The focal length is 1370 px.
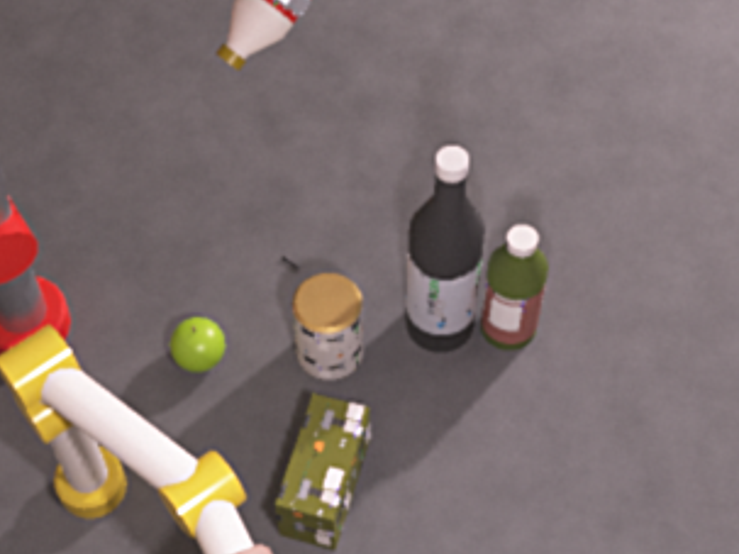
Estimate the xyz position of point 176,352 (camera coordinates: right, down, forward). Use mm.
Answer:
(-211, 83, 1482)

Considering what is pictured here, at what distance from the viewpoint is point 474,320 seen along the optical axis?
5.017 ft

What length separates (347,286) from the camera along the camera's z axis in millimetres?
1446

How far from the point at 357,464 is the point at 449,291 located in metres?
0.20

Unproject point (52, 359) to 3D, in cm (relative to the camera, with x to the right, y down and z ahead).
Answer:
(-28.6, 7.5, 121.6)

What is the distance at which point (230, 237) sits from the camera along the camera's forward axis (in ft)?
5.30

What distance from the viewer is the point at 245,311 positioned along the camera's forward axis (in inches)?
61.38

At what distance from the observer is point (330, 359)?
146.8 cm

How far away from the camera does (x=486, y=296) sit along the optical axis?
1476mm

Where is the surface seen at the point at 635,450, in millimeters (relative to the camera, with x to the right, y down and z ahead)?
(279, 183, 1464)

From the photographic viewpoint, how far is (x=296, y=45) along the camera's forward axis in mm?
1777

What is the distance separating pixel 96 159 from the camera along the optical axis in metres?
1.68

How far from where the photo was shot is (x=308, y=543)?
1404mm
